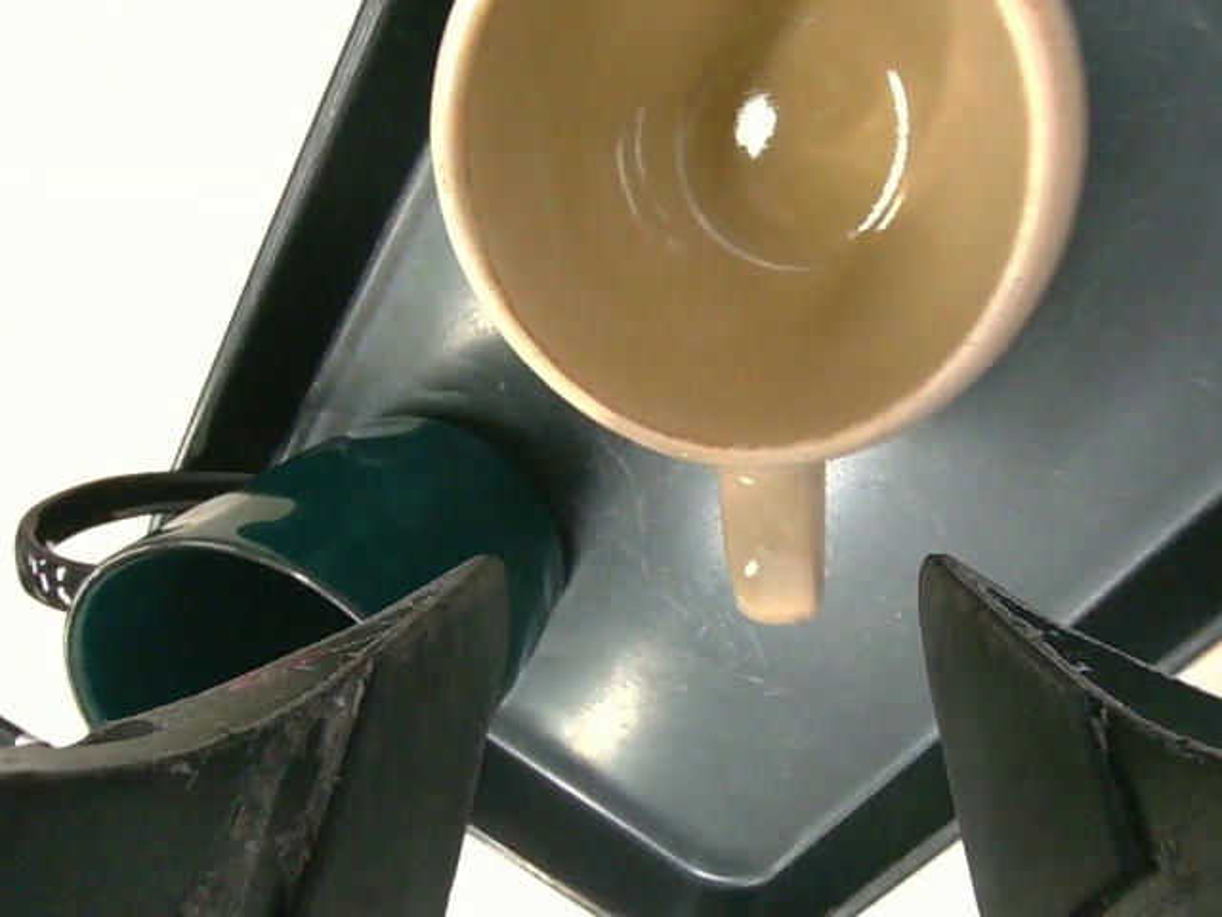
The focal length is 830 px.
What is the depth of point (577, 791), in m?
0.286
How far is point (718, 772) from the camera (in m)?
0.271
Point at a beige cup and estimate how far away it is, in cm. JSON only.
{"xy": [758, 182], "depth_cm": 19.0}
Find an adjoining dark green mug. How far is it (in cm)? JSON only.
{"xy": [296, 545], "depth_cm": 16.7}
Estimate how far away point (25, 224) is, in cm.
23.9
